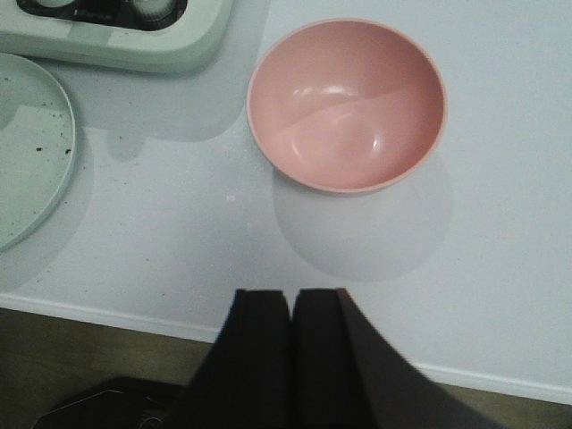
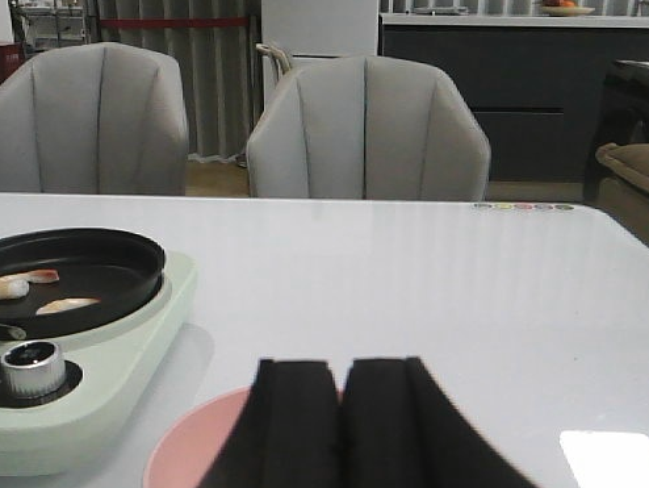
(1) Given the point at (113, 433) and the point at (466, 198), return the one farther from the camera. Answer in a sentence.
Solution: From the camera's viewpoint, the farther of the point at (113, 433) and the point at (466, 198) is the point at (466, 198).
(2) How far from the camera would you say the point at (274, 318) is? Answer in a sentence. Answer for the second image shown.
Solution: The camera is separated from the point at (274, 318) by 59.6 centimeters.
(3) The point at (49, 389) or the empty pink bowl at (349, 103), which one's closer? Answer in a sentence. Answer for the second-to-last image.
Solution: When the empty pink bowl at (349, 103) and the point at (49, 389) are compared by distance to the camera, the closer is the empty pink bowl at (349, 103).
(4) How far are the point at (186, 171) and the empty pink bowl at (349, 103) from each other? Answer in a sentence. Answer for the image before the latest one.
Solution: The empty pink bowl at (349, 103) lies at a distance from the point at (186, 171) of about 14.1 centimeters.
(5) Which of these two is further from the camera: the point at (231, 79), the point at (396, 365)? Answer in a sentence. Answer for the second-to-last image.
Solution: Seen from the camera, of the point at (231, 79) and the point at (396, 365) the further one is the point at (231, 79).
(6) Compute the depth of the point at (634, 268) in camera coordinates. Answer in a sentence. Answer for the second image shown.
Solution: The point at (634, 268) appears at a camera distance of 72.0 centimeters.
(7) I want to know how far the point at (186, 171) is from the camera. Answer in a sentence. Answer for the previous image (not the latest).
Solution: The camera depth at the point at (186, 171) is 35.3 centimeters.
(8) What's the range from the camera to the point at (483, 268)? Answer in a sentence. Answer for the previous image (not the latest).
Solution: The point at (483, 268) appears at a camera distance of 31.7 centimeters.
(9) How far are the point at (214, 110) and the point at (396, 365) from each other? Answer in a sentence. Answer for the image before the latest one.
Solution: A straight line from the point at (214, 110) to the point at (396, 365) would be 32.1 centimeters long.
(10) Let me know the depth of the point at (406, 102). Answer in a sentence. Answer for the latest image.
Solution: The estimated depth of the point at (406, 102) from the camera is 134.4 centimeters.
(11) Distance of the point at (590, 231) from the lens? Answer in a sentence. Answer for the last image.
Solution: The camera depth at the point at (590, 231) is 83.1 centimeters.
